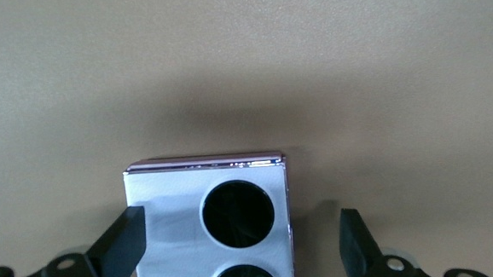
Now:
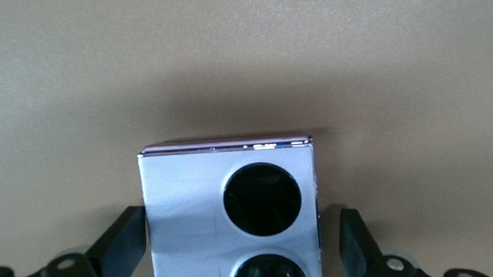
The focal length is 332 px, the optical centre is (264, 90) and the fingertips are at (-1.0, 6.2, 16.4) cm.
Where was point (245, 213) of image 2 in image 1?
[222, 227]
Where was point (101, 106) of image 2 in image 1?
[100, 111]
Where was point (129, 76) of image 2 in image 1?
[124, 83]
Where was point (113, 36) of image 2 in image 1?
[110, 42]
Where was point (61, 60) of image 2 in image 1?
[60, 65]
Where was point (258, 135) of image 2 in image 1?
[235, 153]
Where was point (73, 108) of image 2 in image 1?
[73, 112]
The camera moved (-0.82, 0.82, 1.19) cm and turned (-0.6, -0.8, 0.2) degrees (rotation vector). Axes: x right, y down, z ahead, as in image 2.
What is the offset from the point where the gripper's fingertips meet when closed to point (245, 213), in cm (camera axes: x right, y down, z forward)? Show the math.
Same point in image 1: (222, 227)
Lens distortion: small
Without the rotation = (222, 227) rotated by (0.6, 0.8, -0.2) degrees = (227, 223)
Parallax in x = 227 − 245 = -18 px
Pixels from centre = 227 − 264 = -37 px
Depth = (focal length × move right − pixels from centre × move ahead) ÷ parallax = (332 × (-0.82) − (-37) × 1.19) ÷ (-18) = (-272.24 − (-44.03)) ÷ (-18) = -228.21 ÷ (-18) = 12.7 cm
Right of the camera = (x − centre x) × depth ÷ focal length = (245 − 264) × 12.7 ÷ 332 = -0.7 cm
Down from the camera = (y − centre y) × depth ÷ focal length = (213 − 90) × 12.7 ÷ 332 = 4.7 cm
From the fingertips = (right, down, depth) − fingertips = (-0.7, 4.7, 12.7) − (-1.0, 6.2, 16.4) = (0.3, -1.5, -3.7) cm
Is that point where the fingertips would close? maybe
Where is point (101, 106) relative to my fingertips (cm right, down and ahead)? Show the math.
Same point in image 1: (100, 111)
Lens distortion: small
Without the rotation = (100, 111) rotated by (0.6, 0.8, -0.2) degrees = (106, 108)
Parallax in x = 106 − 101 = 5 px, too small to triangulate
Depth ≈ 15.3 cm
Right of the camera = (x − centre x) × depth ÷ focal length = (101 − 264) × 15.3 ÷ 332 = -7.5 cm
Down from the camera = (y − centre y) × depth ÷ focal length = (106 − 90) × 15.3 ÷ 332 = 0.7 cm
From the fingertips = (right, down, depth) − fingertips = (-7.5, 0.7, 15.3) − (-1.0, 6.2, 16.4) = (-6.5, -5.5, -1.1) cm
Is that point where the fingertips would close? no
